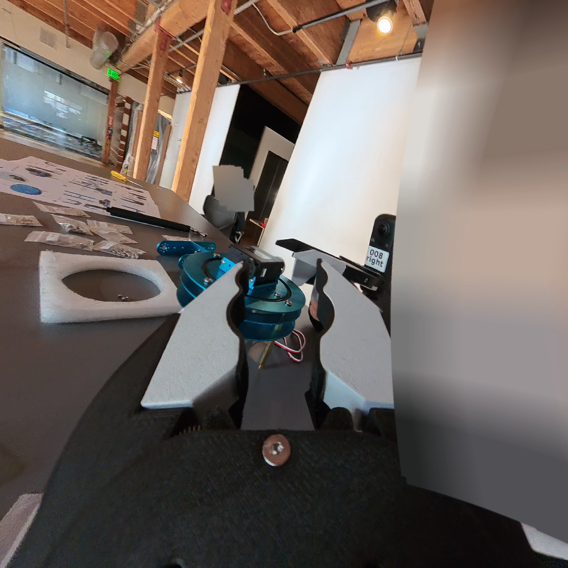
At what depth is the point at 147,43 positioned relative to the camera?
14.014ft

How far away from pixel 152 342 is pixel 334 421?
63 mm

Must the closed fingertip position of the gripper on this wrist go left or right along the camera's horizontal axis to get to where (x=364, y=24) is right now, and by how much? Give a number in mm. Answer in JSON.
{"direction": "right", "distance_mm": 914}

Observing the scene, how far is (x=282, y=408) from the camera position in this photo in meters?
0.202

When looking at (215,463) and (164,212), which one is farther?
(164,212)

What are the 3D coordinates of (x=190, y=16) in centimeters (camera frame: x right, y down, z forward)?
(-116.7, -332.0, 296.0)

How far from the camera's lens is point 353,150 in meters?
2.613

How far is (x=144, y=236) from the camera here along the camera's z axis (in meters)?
0.440

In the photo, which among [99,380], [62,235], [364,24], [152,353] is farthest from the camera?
[364,24]

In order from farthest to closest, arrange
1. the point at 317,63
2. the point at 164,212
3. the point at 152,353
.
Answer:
the point at 317,63 → the point at 164,212 → the point at 152,353

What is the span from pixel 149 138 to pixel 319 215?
344.9 centimetres

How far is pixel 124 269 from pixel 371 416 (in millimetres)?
330

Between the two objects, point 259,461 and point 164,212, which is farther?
point 164,212

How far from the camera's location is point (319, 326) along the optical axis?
1.157 feet

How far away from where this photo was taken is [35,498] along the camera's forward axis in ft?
0.344

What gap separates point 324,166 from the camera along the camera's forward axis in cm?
291.0

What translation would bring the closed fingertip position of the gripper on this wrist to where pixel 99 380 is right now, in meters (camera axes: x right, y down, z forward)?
(-0.127, 0.081, 0.011)

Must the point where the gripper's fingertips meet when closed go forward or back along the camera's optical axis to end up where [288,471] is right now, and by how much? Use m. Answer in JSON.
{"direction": "back", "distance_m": 0.106}

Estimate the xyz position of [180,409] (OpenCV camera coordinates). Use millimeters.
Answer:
(-27, 33, 62)

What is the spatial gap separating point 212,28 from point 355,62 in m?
1.512

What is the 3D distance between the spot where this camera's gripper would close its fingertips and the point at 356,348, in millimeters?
87

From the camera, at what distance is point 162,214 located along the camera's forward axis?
0.627 meters

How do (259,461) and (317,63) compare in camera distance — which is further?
(317,63)

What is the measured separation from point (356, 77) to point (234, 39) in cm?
281.6

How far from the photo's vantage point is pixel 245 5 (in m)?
2.540

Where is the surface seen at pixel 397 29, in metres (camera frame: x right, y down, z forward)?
(1.154, -2.593, 2.424)

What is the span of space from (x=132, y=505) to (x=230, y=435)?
0.76 inches
